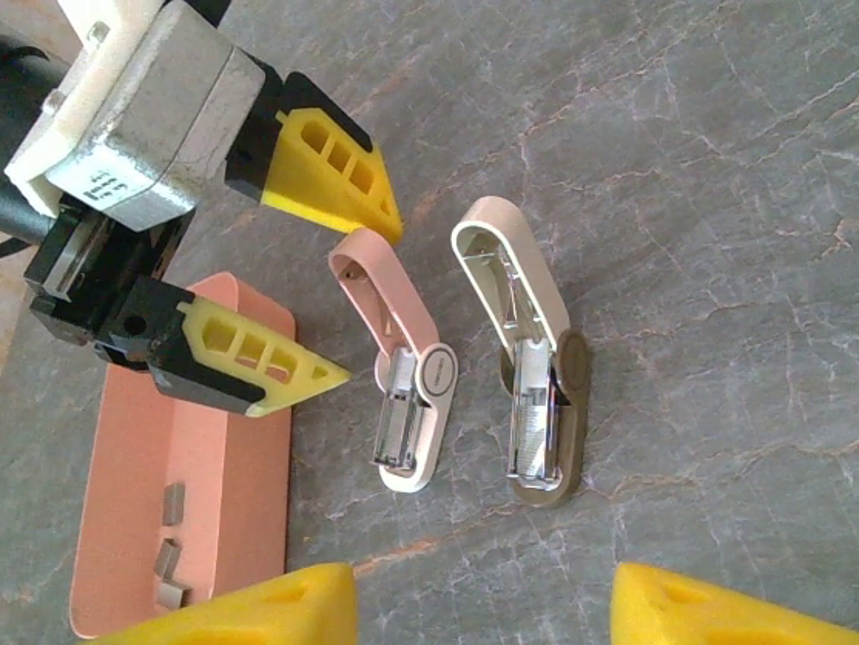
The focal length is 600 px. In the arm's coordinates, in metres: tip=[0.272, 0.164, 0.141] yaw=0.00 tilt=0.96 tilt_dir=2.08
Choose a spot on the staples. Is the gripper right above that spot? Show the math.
Staples: pixel (170, 557)
Going straight down, the gripper lands at: (714, 585)
Gap right in the picture: about -0.300 m
Gap up in the picture: about 0.015 m
Picture right, in the arm's axes = (cos(yaw), sin(yaw)) = (cos(0.00), sin(0.00)) = (1.000, 0.000)
Picture up, in the arm's axes = (-sin(yaw), cos(yaw)) = (0.000, 1.000)
Move = gap right * picture right + gap up * picture up = -0.300 * (1.000, 0.000) + 0.015 * (0.000, 1.000) = (-0.300, 0.015) m
Target = tip + move = (0.272, 0.164) + (-0.300, 0.015) = (-0.028, 0.179) m
Length of the move = sqrt((-0.300)^2 + 0.015^2) = 0.300 m
Lined up (within 0.02 m)? 0.300 >= 0.02, so no
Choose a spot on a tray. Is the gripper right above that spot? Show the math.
Tray: pixel (124, 465)
Going straight down, the gripper lands at: (714, 585)
Gap right in the picture: about -0.323 m
Gap up in the picture: about 0.067 m
Picture right, in the arm's axes = (cos(yaw), sin(yaw)) = (cos(0.00), sin(0.00)) = (1.000, 0.000)
Picture up, in the arm's axes = (-sin(yaw), cos(yaw)) = (0.000, 1.000)
Move = gap right * picture right + gap up * picture up = -0.323 * (1.000, 0.000) + 0.067 * (0.000, 1.000) = (-0.323, 0.067) m
Target = tip + move = (0.272, 0.164) + (-0.323, 0.067) = (-0.051, 0.231) m
Length of the move = sqrt((-0.323)^2 + 0.067^2) = 0.330 m
Lined up (within 0.02 m)? 0.330 >= 0.02, so no
